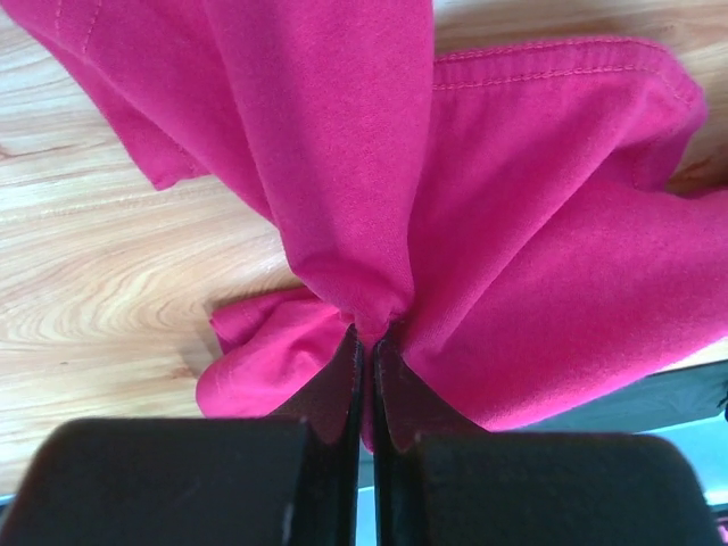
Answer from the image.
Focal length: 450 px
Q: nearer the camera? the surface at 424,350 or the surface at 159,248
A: the surface at 424,350
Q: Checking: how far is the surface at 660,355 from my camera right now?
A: 0.138 meters
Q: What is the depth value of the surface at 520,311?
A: 0.144 meters
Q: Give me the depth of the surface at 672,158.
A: 0.163 meters
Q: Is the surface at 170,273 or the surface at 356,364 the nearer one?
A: the surface at 356,364
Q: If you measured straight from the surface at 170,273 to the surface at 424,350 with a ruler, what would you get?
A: 0.115 meters
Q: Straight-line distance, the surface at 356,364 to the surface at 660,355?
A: 0.099 meters
